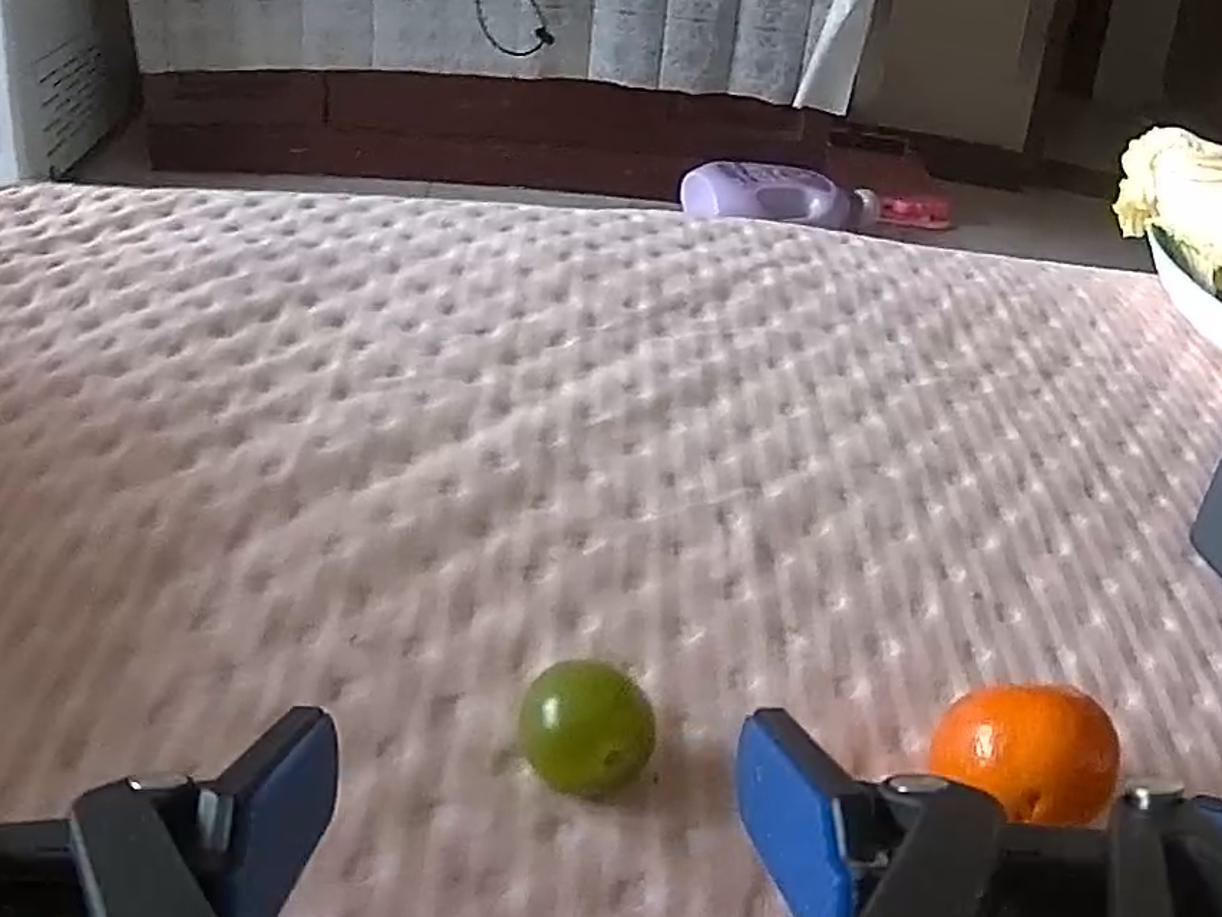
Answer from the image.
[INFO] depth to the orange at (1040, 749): 0.19 m
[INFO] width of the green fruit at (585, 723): 0.03 m
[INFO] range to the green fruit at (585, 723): 0.20 m
